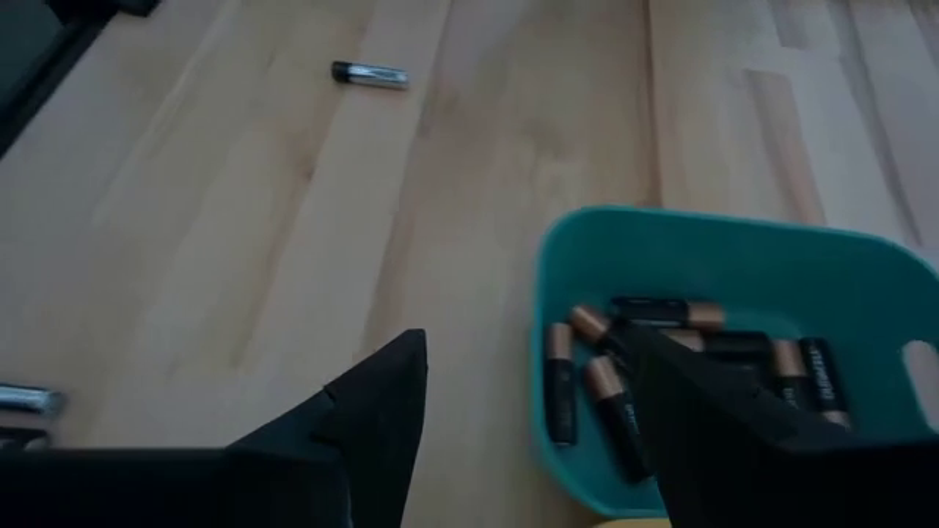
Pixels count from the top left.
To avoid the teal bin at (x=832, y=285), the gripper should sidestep left.
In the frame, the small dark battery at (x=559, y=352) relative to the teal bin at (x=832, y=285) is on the left.
